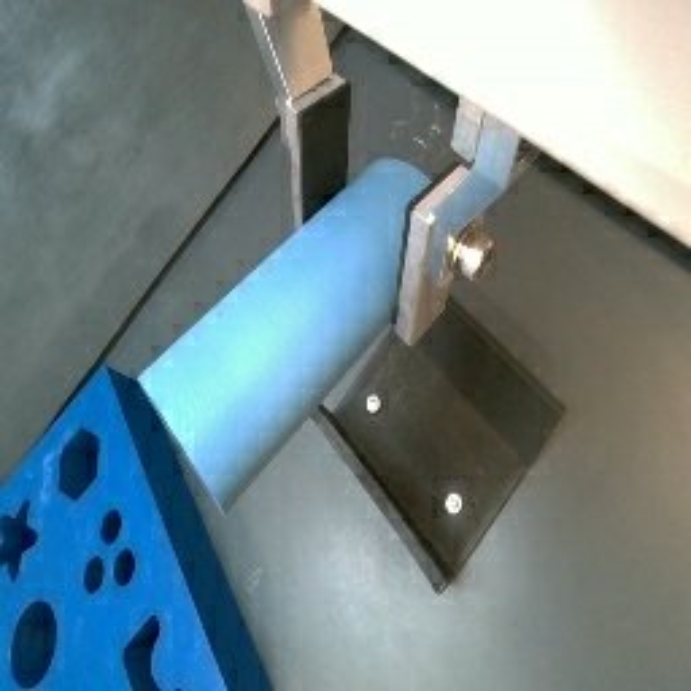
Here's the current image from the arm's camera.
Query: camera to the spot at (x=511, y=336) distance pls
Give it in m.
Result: Maybe 0.300 m.
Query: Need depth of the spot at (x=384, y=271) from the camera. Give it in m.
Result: Looks like 0.138 m.
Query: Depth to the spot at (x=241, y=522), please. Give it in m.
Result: Depth: 0.329 m.
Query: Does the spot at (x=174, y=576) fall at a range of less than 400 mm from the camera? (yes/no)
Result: yes
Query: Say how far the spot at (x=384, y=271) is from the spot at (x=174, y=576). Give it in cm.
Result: About 23.2 cm, straight-line.
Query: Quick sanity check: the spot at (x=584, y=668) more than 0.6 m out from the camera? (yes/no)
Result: no
